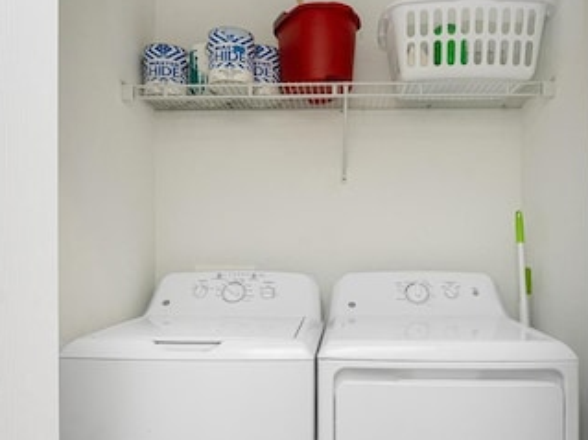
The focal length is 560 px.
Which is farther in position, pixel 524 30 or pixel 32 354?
pixel 524 30

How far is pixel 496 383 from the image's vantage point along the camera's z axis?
135 centimetres

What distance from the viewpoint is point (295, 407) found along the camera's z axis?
1.37m

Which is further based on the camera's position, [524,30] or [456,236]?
[456,236]

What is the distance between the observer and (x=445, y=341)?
1420 millimetres

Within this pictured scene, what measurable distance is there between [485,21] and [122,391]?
1.51m

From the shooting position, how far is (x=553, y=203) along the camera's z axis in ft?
5.80

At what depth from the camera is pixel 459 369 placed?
137cm

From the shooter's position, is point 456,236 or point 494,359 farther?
point 456,236

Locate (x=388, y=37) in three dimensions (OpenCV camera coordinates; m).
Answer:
(0.32, -0.61, 1.92)

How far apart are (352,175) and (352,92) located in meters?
0.30

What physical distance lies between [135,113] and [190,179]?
321 millimetres

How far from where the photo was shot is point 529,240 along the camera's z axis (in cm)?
199

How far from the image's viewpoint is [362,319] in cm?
185

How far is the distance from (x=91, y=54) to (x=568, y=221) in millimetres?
1508

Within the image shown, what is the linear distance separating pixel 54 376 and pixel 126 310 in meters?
1.08

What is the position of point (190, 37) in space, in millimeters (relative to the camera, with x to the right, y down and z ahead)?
(-384, -688, 2204)

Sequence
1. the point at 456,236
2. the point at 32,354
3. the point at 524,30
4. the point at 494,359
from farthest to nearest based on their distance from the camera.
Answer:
the point at 456,236, the point at 524,30, the point at 494,359, the point at 32,354

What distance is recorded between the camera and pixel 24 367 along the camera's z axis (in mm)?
795

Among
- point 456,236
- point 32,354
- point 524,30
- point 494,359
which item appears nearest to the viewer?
point 32,354

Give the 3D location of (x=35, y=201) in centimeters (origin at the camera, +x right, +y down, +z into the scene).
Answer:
(-36, -2, 82)

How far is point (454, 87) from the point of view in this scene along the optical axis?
1853 mm

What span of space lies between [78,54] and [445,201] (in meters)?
1.31
